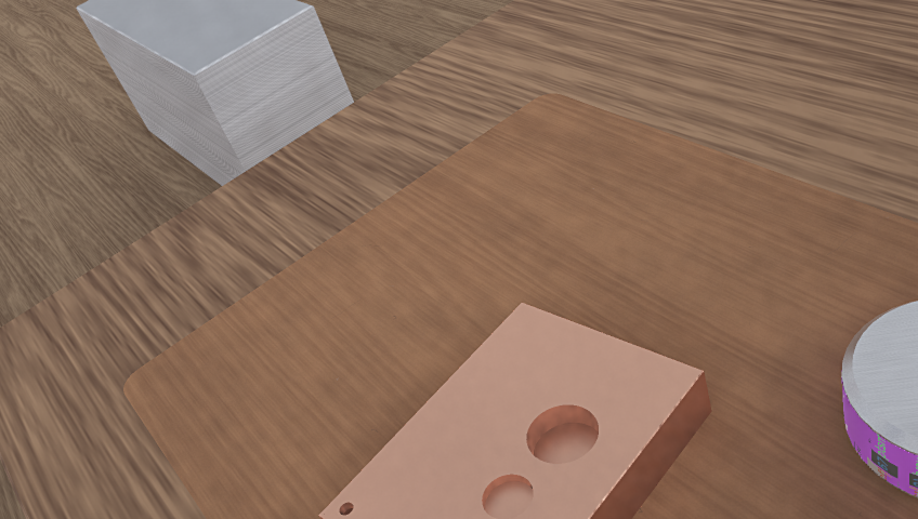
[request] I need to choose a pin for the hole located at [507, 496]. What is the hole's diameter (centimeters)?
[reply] 2.2
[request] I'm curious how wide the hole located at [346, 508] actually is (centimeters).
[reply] 0.6
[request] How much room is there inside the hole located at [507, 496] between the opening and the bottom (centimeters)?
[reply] 0.5
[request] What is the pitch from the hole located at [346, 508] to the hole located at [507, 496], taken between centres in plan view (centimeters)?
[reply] 7.2
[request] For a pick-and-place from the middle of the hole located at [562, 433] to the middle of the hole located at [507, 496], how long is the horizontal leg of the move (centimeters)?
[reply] 3.7
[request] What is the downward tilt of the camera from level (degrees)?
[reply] 37
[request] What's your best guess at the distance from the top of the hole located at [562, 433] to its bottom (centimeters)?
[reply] 1.2
